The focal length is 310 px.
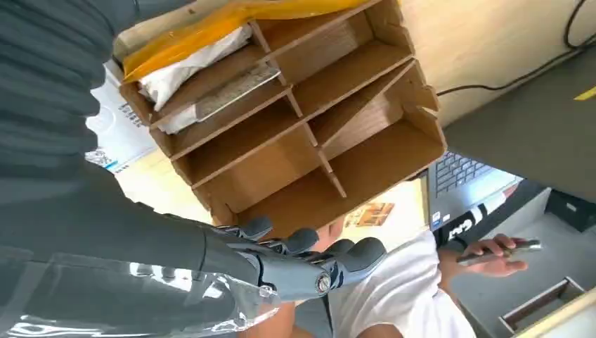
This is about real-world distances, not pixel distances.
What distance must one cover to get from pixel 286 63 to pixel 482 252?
0.68 metres

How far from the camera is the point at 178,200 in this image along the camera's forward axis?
354mm

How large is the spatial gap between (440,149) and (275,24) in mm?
170

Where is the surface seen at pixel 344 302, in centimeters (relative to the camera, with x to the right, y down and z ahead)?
(10.6, 30.0, 69.3)

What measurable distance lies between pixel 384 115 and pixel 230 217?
17.3 centimetres

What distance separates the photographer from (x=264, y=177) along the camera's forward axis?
0.933 ft

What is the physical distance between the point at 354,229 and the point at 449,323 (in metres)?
0.42

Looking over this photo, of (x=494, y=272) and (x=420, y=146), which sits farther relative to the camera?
(x=494, y=272)

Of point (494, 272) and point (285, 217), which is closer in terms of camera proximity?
point (285, 217)

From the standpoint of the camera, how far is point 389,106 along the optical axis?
287 millimetres

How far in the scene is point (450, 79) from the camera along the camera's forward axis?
1.292 ft

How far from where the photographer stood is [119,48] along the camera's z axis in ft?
0.81

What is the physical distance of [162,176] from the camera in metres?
0.33

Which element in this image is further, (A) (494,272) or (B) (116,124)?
(A) (494,272)

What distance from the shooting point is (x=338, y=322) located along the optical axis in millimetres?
686

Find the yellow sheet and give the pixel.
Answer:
[218,24]

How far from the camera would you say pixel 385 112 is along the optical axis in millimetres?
289

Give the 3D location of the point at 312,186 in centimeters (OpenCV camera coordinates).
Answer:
(1.3, 1.4, 28.1)
